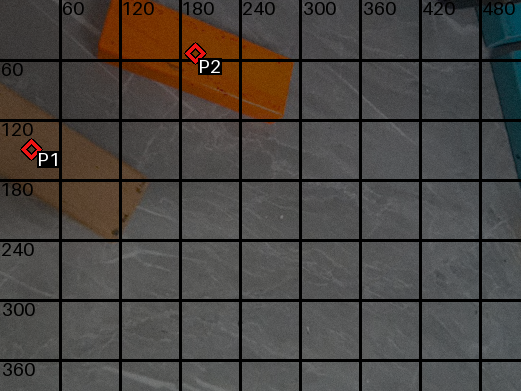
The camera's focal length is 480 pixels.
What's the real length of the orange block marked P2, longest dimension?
Roughly 8.7cm.
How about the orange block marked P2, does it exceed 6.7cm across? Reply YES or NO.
NO.
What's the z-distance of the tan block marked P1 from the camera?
Roughly 19.3cm.
